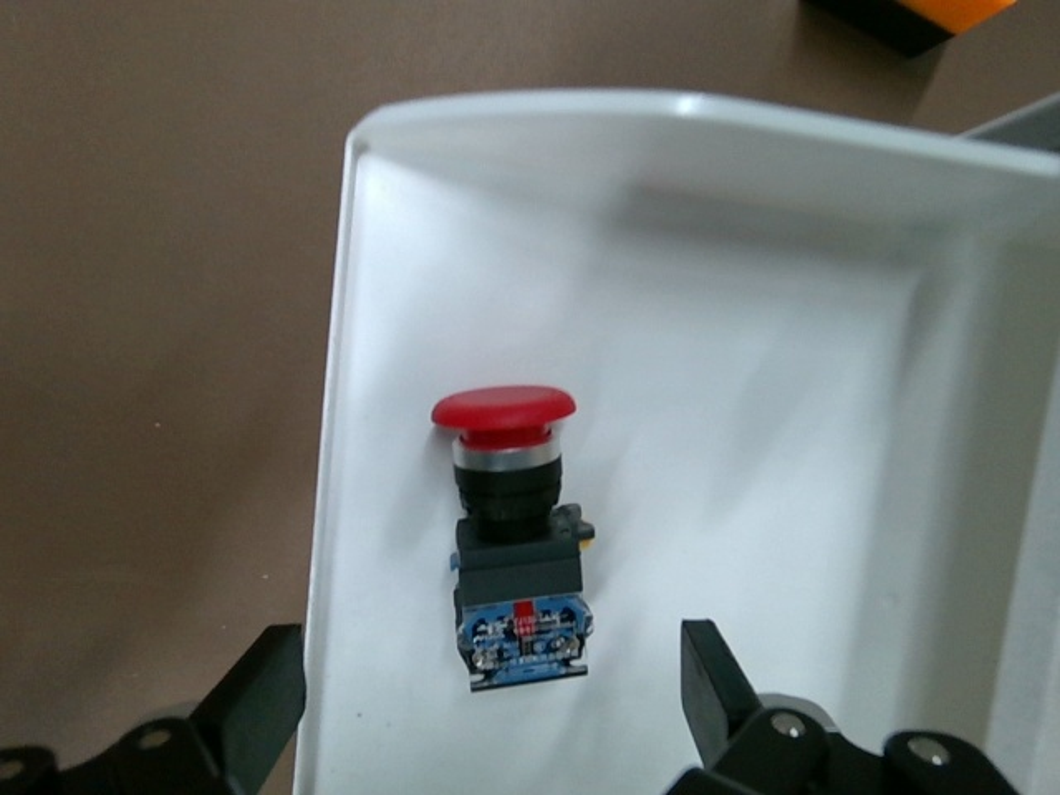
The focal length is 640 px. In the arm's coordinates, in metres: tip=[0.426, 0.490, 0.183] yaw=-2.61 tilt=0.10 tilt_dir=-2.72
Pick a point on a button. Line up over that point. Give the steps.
Button: pixel (510, 530)
Spot straight below the gripper: (486, 587)
Offset right in the picture ≈ 0.007 m
Offset up in the picture ≈ 0.017 m
Picture right, in the arm's axes = (cos(yaw), sin(yaw)) = (cos(-2.61), sin(-2.61)) = (-0.862, -0.507)
Picture up, in the arm's axes = (-sin(yaw), cos(yaw)) = (0.507, -0.862)
Move = offset right × picture right + offset up × picture up = 0.007 × (-0.862, -0.507) + 0.017 × (0.507, -0.862) = (0.003, -0.018) m
Goal = tip + move = (0.426, 0.490) + (0.003, -0.018) = (0.429, 0.472) m
Length of the move = √(0.003² + (-0.018)²) = 0.018 m
Already lined up (within 0.02 m)? 0.018 < 0.02, so yes
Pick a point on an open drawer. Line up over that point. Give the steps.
Open drawer: pixel (381, 332)
Spot straight below the gripper: (486, 587)
Offset right in the picture ≈ -0.030 m
Offset up in the picture ≈ 0.076 m
Picture right, in the arm's axes = (cos(yaw), sin(yaw)) = (cos(-2.61), sin(-2.61)) = (-0.862, -0.507)
Picture up, in the arm's axes = (-sin(yaw), cos(yaw)) = (0.507, -0.862)
Move = offset right × picture right + offset up × picture up = -0.030 × (-0.862, -0.507) + 0.076 × (0.507, -0.862) = (0.064, -0.050) m
Goal = tip + move = (0.426, 0.490) + (0.064, -0.050) = (0.490, 0.440) m
Length of the move = √(0.064² + (-0.050)²) = 0.081 m
Already lined up (within 0.02 m)? 0.081 ≥ 0.02, so no
